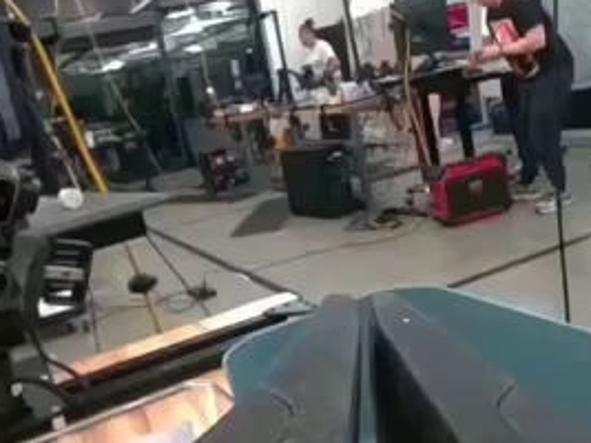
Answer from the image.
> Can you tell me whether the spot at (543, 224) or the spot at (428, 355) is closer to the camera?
spot at (428, 355)
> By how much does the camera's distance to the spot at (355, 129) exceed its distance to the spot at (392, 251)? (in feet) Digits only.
3
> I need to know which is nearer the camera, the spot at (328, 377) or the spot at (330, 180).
spot at (328, 377)
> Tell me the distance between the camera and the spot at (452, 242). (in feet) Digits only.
12
